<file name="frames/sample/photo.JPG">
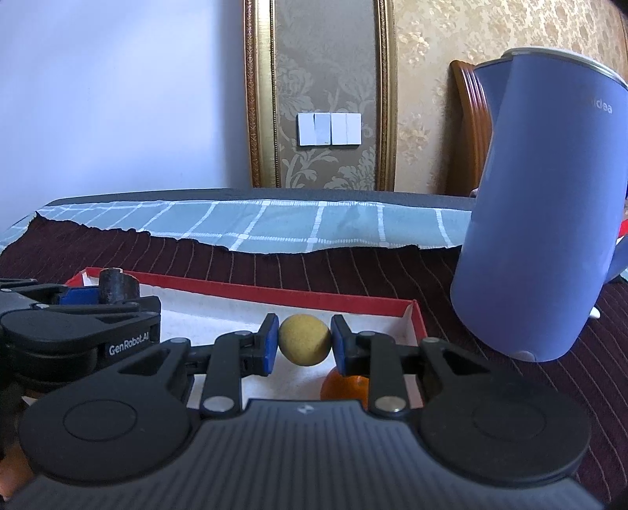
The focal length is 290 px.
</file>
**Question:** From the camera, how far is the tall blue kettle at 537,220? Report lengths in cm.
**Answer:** 15.1 centimeters.

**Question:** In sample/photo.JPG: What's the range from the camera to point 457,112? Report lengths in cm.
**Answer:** 81.3 centimeters.

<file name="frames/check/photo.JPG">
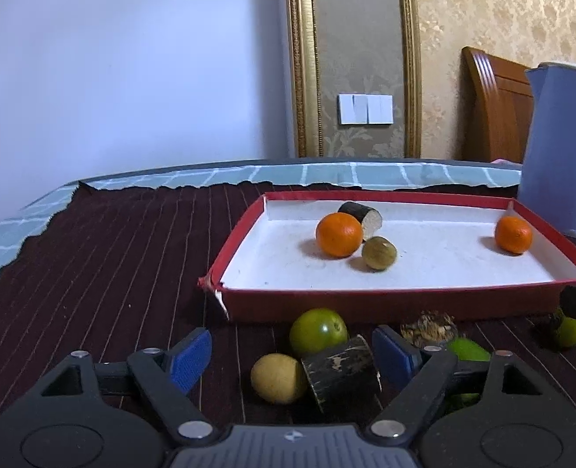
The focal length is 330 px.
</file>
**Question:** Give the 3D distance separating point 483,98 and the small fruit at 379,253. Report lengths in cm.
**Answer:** 100.5 centimeters.

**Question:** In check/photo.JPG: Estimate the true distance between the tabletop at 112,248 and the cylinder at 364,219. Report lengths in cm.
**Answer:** 28.9 centimeters.

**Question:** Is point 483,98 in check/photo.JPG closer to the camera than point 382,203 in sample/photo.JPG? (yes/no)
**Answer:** No.

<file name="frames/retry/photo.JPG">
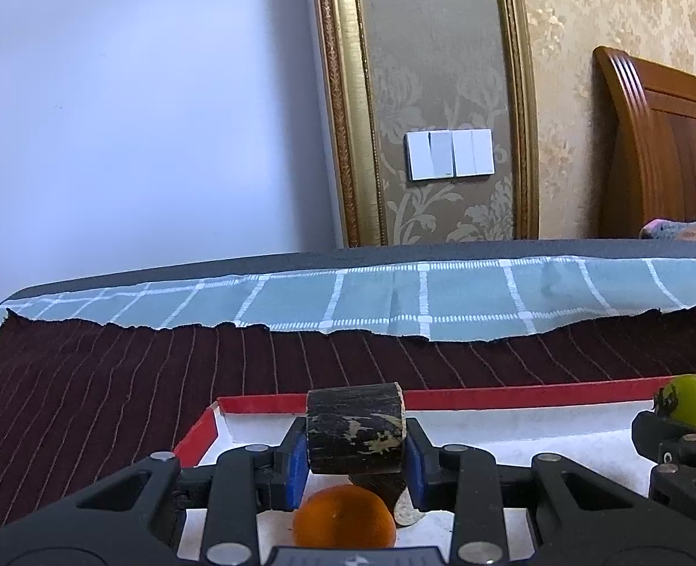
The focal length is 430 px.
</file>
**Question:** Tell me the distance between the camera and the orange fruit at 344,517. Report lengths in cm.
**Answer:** 15.3 centimeters.

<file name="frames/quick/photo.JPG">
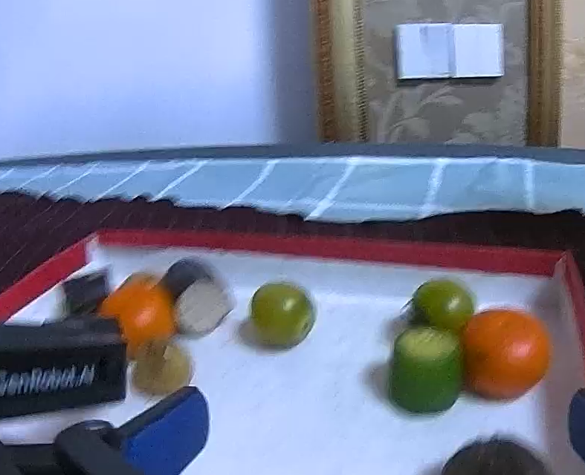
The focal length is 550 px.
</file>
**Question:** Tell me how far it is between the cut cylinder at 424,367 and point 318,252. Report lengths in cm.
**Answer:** 12.7 centimeters.

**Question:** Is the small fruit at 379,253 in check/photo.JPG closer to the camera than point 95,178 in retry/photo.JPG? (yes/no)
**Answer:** Yes.

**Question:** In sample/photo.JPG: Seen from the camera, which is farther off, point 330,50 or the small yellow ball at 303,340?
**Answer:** Point 330,50.

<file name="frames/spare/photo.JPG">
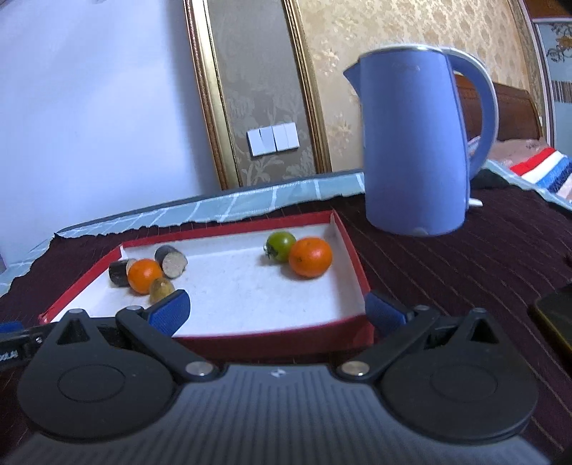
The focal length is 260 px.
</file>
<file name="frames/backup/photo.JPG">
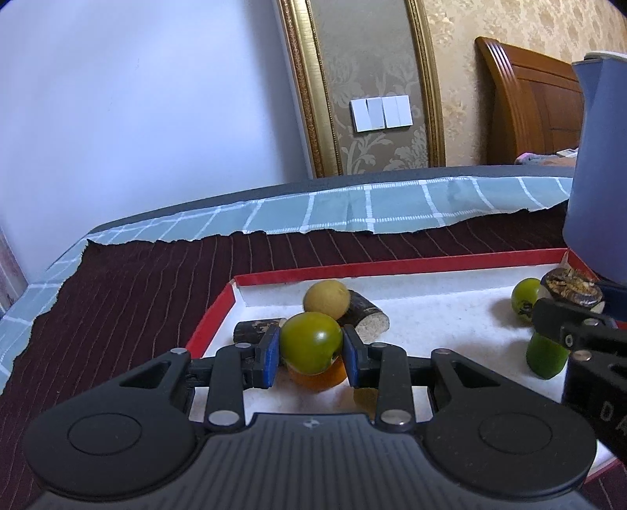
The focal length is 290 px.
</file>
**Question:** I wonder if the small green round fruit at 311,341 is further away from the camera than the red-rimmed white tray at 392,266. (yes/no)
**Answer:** No.

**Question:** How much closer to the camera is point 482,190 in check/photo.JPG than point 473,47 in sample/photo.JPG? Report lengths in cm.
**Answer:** 25.4 centimeters.

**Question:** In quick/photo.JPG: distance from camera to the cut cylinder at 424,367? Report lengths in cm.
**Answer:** 21.9 centimeters.

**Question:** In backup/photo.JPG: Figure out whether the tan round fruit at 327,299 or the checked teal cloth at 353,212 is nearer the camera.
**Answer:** The tan round fruit.

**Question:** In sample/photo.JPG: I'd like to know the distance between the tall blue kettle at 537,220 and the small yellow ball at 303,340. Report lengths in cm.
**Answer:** 17.0 centimeters.

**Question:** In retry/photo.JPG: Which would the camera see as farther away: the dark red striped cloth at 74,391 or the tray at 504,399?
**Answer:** The dark red striped cloth.

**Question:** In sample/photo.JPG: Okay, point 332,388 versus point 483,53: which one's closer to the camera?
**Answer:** Point 332,388.

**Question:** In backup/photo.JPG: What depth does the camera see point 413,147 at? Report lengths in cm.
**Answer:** 78.0 centimeters.

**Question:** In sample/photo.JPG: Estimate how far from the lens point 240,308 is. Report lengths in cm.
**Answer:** 22.7 centimeters.

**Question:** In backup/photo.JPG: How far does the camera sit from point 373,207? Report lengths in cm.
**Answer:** 41.1 centimeters.

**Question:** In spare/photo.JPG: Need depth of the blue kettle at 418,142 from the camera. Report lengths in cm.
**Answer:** 26.1 centimeters.

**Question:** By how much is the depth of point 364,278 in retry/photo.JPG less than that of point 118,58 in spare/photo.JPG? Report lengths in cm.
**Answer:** 28.1 centimeters.

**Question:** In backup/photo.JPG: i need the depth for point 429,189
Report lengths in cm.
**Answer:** 42.1 centimeters.

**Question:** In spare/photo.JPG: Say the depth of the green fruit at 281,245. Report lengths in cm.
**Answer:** 28.2 centimeters.

